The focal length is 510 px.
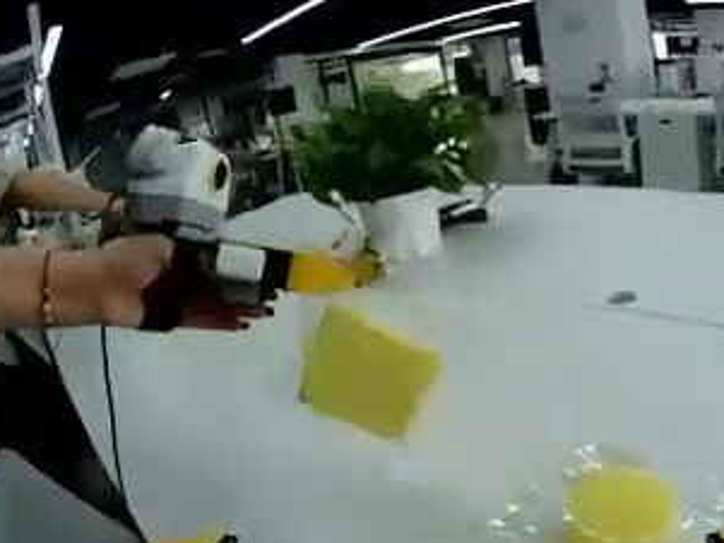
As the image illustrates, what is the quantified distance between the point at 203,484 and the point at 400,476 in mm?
218

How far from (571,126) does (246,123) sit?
4167mm

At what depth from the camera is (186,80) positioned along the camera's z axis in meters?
5.831

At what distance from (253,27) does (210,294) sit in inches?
246.31

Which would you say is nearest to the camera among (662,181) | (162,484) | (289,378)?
(162,484)

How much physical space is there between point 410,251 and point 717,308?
1.821ft

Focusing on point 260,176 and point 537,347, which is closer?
point 537,347

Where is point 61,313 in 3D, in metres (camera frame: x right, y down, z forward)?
(-0.222, 0.024, 0.324)

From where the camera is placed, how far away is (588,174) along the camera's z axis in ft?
10.724

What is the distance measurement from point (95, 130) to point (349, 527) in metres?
6.499

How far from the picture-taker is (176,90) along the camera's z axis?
5819mm

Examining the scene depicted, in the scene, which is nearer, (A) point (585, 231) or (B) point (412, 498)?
(B) point (412, 498)

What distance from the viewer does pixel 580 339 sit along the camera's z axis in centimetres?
54.6

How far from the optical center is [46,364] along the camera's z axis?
41.29 inches

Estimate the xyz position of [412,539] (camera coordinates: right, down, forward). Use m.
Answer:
(0.032, 0.204, 0.349)

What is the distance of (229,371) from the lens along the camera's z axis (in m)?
0.721

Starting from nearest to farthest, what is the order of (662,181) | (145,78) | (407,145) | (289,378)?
(289,378), (407,145), (662,181), (145,78)

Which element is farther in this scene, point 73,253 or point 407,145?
point 407,145

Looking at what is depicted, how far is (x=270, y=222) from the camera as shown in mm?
1699

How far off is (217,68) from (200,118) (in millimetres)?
664

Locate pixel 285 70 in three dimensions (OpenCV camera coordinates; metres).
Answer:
(-1.068, -2.556, 6.126)

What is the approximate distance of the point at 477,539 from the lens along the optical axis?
12.97 inches

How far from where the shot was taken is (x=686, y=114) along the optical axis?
8.376ft
